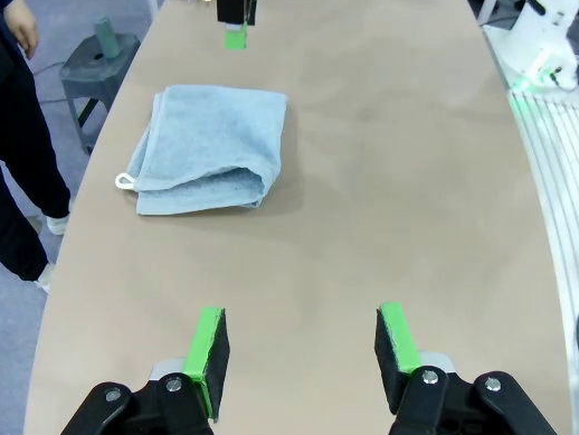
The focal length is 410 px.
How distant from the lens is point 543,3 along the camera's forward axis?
2.086ft

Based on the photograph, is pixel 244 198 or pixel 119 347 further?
pixel 244 198

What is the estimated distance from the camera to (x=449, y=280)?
421 mm

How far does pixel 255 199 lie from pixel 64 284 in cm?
24.1

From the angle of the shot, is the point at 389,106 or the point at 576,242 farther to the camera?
the point at 576,242

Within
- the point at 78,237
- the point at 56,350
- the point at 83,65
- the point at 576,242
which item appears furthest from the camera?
the point at 83,65

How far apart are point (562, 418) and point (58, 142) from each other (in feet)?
6.36

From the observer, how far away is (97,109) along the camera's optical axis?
1.64 m

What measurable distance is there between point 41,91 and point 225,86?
5.847 feet

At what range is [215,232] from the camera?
44.3cm

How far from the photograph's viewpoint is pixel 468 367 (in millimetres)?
373

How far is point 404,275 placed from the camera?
422mm

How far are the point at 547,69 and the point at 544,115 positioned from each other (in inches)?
4.37

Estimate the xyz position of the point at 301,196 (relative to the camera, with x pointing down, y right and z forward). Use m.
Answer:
(-0.024, 0.013, 0.466)

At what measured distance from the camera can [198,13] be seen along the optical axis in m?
0.64

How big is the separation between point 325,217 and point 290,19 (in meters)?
0.38

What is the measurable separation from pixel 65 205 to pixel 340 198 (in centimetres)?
116.7

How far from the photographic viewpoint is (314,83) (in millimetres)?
558

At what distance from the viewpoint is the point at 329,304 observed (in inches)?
16.01

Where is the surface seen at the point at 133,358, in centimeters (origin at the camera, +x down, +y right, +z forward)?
(14.2, -15.8, 37.3)

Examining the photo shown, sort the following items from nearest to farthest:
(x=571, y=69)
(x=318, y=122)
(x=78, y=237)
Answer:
(x=78, y=237) < (x=318, y=122) < (x=571, y=69)

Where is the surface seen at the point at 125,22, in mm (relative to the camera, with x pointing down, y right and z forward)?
(-1119, -953, 2031)

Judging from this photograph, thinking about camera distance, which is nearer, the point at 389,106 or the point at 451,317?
the point at 451,317
